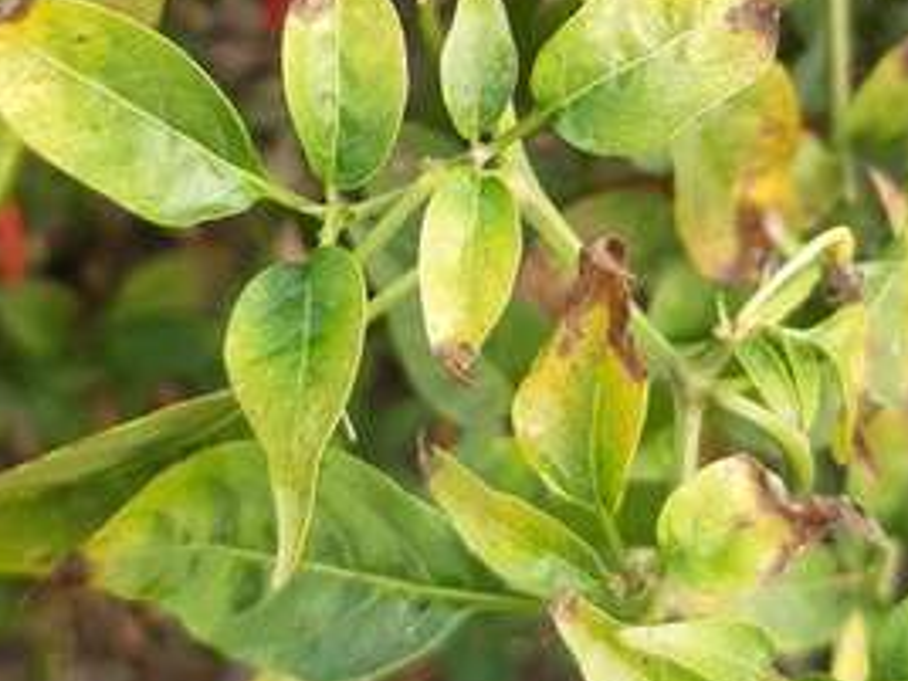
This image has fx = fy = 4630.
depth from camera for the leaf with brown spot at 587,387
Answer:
About 66.1 centimetres.
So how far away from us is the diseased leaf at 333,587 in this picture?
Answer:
About 72.6 centimetres.
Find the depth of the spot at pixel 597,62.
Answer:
About 66.9 centimetres.
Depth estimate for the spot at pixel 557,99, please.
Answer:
About 67.2 centimetres.
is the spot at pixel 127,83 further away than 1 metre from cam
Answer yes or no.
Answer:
No.
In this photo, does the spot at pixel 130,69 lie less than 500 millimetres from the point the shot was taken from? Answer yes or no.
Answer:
No.
